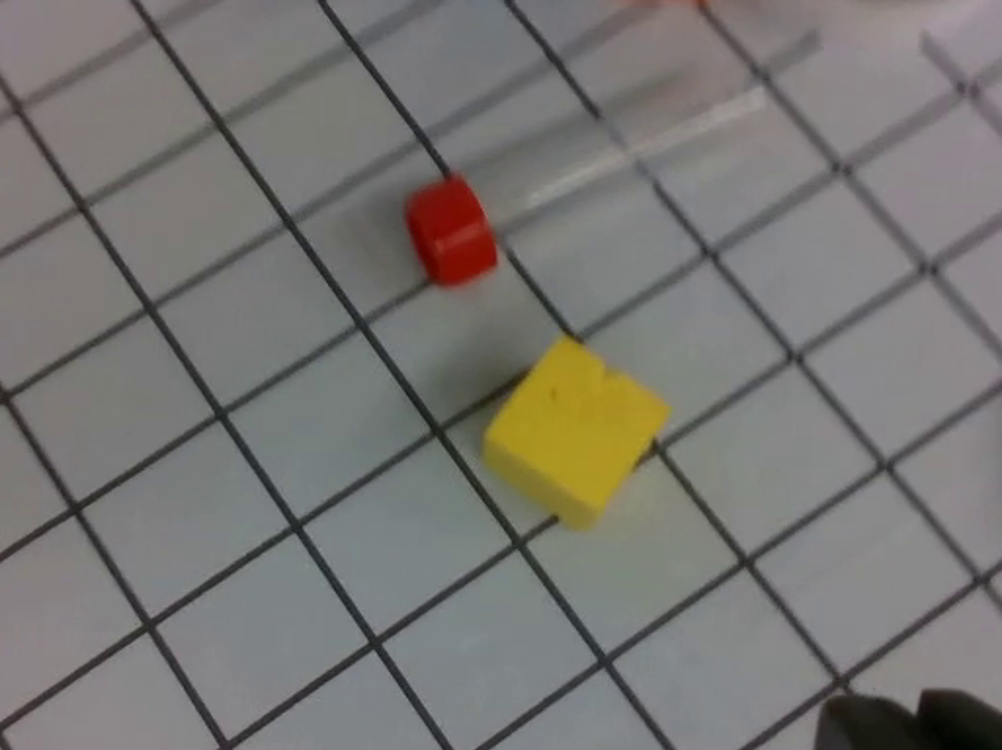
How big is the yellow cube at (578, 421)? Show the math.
Actual size ≈ 4.1 cm
Edge pixels: (526, 495), (613, 373)
Apparent size = √((613 - 526)² + (495 - 373)²) = 150 px
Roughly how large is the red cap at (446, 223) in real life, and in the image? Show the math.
Actual size ≈ 2.8 cm
Edge pixels: (428, 186), (473, 277)
Apparent size = √((473 - 428)² + (277 - 186)²) = 102 px
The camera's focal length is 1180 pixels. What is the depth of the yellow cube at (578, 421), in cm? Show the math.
Depth = focal length × actual size / apparent size = 1180 × 4.1 / 150 = 32.3 cm
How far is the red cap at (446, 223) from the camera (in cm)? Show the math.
Depth = focal length × actual size / apparent size = 1180 × 2.8 / 102 = 32.4 cm
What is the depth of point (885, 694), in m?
0.316
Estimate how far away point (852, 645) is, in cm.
31.9
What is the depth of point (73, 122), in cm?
37.1
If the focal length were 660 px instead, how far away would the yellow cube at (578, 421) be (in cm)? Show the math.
Depth = focal length × actual size / apparent size = 660 × 4.1 / 150 = 18.0 cm
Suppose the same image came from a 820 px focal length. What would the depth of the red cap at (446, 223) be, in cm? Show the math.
Depth = focal length × actual size / apparent size = 820 × 2.8 / 102 = 22.5 cm
